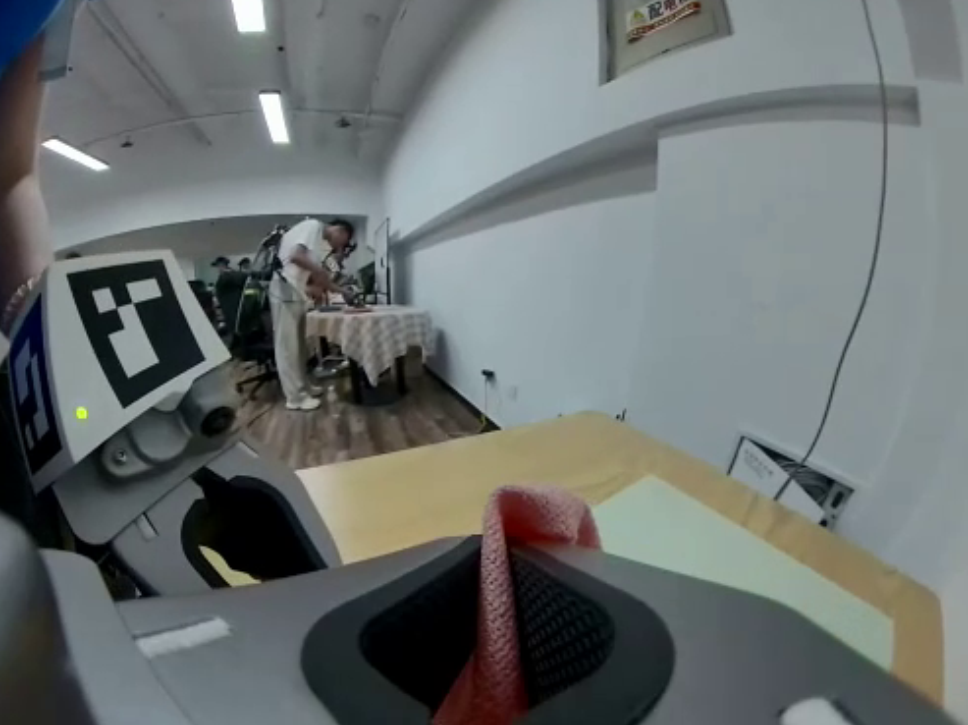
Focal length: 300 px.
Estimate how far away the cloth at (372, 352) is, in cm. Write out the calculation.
True size ≈ 49.7 cm
Edges: (369, 313), (375, 384)
Apparent size = sqrt((375 - 369)^2 + (384 - 313)^2) = 71 px
Distance from the camera = focal length * true size / apparent size = 300 * 49.7 / 71 = 210.0 cm
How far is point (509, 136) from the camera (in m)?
1.149
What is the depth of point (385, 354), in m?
2.036
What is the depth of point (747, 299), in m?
0.544
